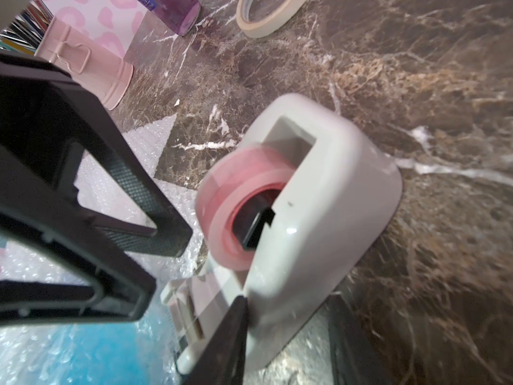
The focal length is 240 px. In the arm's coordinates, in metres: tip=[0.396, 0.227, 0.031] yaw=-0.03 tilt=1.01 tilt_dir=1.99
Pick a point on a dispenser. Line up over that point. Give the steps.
Dispenser: pixel (321, 196)
Going straight down, the gripper lands at: (288, 309)
Error right in the picture ≈ 0.028 m
Error up in the picture ≈ 0.032 m
Picture right, in the arm's axes = (cos(yaw), sin(yaw)) = (cos(-0.03), sin(-0.03)) = (1.000, -0.030)
Picture up, in the arm's axes = (-sin(yaw), cos(yaw)) = (0.030, 1.000)
Move = error right × picture right + error up × picture up = 0.028 × (1.000, -0.030) + 0.032 × (0.030, 1.000) = (0.029, 0.031) m
Target = tip + move = (0.396, 0.227) + (0.029, 0.031) = (0.425, 0.258) m
Length of the move = √(0.029² + 0.031²) = 0.042 m
Lined up before moving (within 0.02 m)? 0.042 ≥ 0.02, so no
